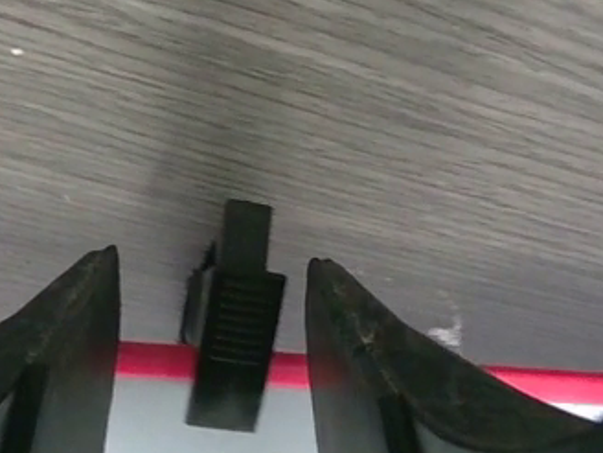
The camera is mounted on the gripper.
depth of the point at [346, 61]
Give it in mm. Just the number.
137
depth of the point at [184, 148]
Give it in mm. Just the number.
153
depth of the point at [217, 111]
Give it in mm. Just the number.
145
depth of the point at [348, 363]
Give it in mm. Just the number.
96
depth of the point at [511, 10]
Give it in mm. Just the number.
130
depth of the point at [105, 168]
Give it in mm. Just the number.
156
